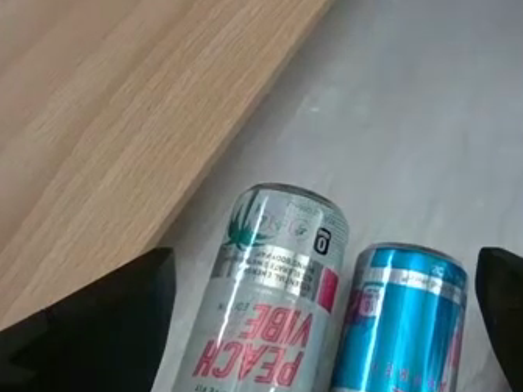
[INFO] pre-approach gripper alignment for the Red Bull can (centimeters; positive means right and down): 3.5, 7.7
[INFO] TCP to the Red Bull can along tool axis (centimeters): 7.2
